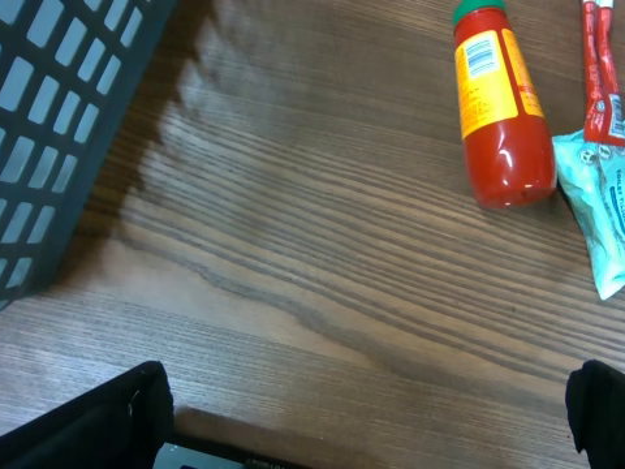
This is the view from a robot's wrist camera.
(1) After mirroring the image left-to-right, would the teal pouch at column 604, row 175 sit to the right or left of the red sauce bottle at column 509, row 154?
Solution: Left.
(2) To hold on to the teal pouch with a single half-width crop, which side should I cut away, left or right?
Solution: Left.
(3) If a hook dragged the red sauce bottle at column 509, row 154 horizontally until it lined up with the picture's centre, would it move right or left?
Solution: Left.
